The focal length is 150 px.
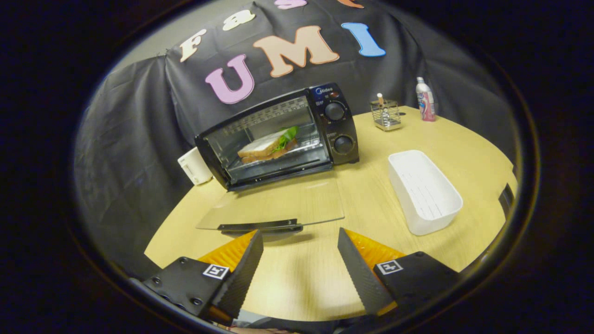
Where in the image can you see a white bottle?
(424,99)

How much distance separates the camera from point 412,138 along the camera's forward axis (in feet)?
1.116

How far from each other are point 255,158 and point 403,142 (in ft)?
1.277

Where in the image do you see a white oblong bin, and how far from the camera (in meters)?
(424,192), 0.182 meters

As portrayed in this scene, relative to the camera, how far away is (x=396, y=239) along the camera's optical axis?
15.0cm

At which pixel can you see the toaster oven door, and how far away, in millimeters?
(278, 204), 312 millimeters

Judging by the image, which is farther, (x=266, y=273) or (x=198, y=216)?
(x=198, y=216)

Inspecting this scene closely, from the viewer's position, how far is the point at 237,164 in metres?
0.384

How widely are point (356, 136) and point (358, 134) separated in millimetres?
237

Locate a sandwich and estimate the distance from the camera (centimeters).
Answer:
[269, 146], 31.6 centimeters

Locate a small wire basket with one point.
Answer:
[385, 114]

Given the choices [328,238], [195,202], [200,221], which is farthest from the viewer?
[195,202]

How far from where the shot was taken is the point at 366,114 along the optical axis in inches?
26.17

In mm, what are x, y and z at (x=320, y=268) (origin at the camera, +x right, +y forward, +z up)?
(26, 159, -141)

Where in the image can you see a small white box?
(195, 165)

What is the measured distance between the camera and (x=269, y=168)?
37.1cm

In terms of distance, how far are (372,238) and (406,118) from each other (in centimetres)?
57.8

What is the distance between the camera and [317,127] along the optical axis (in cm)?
27.6

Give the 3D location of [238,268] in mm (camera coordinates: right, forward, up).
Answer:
(-40, 73, -70)

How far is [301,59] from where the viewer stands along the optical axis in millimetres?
551

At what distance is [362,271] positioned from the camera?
70 millimetres

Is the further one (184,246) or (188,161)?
(188,161)

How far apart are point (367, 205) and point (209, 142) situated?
1.224 ft
